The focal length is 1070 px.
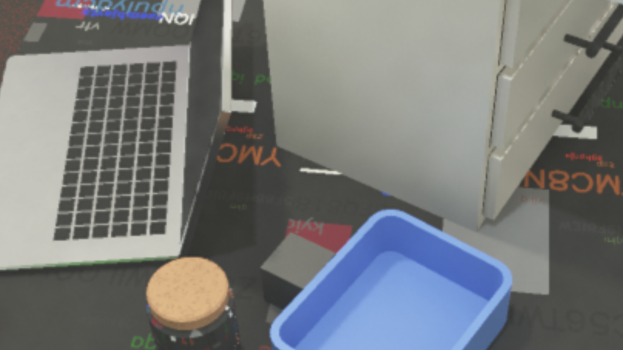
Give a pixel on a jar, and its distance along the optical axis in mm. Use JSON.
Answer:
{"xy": [195, 326], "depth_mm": 866}

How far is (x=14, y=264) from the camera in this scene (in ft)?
3.41

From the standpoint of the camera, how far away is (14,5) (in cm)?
260.2

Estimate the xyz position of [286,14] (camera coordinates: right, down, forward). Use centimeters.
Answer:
(-2.4, -15.1, 100.9)

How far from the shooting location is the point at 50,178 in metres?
1.12

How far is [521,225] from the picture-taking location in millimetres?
1061

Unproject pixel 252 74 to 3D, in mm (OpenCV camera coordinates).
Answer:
(-69, -116, 1237)

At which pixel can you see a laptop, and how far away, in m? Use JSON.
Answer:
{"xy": [105, 148], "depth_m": 1.143}

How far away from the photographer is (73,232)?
1.06 meters

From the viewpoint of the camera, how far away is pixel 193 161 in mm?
1035

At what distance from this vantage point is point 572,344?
96.2cm

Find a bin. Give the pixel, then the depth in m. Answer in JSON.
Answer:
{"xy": [390, 327], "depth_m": 0.980}

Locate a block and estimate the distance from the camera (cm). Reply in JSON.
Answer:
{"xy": [292, 269], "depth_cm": 97.2}

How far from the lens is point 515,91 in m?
0.95
